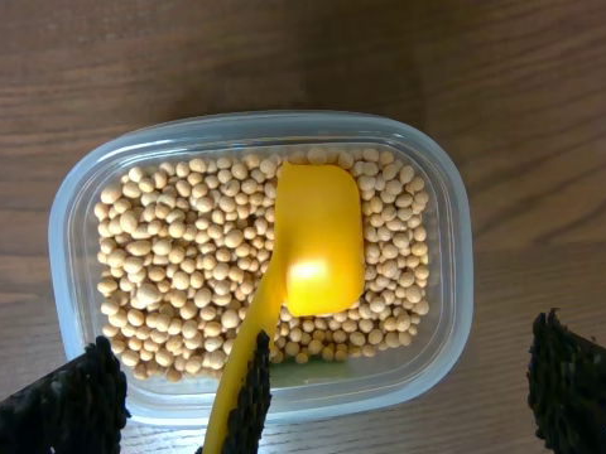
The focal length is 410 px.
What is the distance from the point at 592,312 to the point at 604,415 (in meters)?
0.208

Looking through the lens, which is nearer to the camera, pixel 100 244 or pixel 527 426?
pixel 100 244

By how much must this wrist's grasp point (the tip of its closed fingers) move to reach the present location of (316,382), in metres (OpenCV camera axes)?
(0.003, 0.030, 0.074)

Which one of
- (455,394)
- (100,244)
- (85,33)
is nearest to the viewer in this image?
(100,244)

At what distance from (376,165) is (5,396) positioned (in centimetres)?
23.8

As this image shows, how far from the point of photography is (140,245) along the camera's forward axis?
0.529 feet

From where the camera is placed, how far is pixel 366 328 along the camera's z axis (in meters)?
0.177

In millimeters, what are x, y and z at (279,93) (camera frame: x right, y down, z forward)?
(-12, -70, 216)

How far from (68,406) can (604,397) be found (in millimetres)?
98

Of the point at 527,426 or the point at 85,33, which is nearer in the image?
the point at 85,33

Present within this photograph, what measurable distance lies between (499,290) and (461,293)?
0.291 feet

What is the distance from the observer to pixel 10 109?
214 mm

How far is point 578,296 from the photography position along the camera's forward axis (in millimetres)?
233

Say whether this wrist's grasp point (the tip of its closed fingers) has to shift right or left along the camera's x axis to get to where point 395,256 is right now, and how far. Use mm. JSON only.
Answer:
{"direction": "right", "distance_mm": 37}

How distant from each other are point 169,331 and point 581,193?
0.748 feet

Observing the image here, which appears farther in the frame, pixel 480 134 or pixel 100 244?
pixel 480 134

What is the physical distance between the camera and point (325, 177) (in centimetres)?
15.8

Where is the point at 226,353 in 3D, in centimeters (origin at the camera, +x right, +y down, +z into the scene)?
(-3.2, 5.3, 17.2)

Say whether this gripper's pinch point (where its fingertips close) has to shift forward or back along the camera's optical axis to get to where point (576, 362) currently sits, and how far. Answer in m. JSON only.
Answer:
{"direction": "back", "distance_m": 0.019}

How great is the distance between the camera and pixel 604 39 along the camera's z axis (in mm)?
218

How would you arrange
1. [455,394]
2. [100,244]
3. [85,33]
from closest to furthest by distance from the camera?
[100,244] → [85,33] → [455,394]

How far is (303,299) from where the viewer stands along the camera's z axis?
0.155 m

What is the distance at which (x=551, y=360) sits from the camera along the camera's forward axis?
0.082 meters

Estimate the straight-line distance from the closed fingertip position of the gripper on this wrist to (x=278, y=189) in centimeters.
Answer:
8.2

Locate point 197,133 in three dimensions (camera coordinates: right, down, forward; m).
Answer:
(-0.039, -0.035, 0.151)

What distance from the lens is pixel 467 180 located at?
8.79 inches

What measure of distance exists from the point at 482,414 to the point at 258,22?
25.6cm
